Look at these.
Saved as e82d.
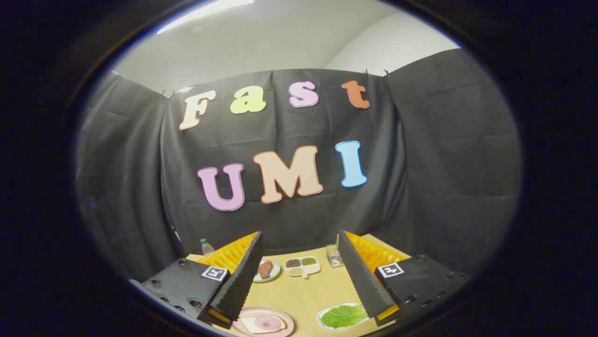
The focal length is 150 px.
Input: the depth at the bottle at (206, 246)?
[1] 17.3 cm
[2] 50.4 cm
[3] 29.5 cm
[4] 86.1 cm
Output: 2
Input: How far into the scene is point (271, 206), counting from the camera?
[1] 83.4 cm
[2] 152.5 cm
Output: 1
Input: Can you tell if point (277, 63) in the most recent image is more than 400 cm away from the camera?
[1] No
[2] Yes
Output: 1
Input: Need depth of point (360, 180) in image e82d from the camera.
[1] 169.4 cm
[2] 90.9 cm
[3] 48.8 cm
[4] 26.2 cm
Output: 2
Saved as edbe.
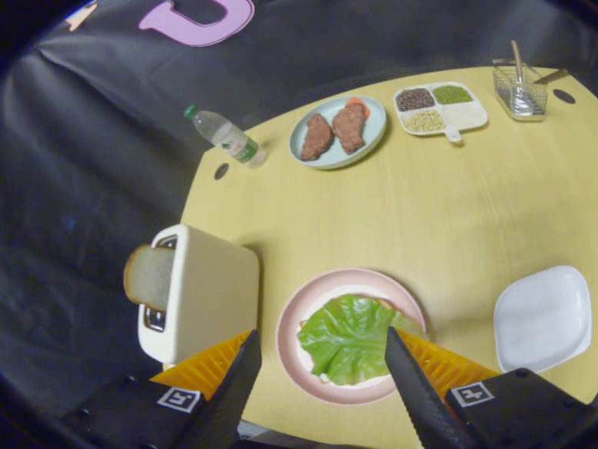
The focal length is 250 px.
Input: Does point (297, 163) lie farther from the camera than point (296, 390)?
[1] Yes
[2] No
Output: 1
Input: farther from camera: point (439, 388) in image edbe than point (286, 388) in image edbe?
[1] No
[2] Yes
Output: 1
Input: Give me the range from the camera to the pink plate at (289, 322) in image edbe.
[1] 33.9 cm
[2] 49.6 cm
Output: 1
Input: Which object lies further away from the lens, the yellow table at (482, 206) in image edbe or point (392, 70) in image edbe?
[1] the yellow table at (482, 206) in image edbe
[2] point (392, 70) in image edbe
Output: 2
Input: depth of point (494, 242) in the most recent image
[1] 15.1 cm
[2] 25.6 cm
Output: 2
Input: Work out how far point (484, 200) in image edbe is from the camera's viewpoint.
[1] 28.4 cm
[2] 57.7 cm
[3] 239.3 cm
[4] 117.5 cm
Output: 1
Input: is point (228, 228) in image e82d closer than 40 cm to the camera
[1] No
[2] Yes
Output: 1
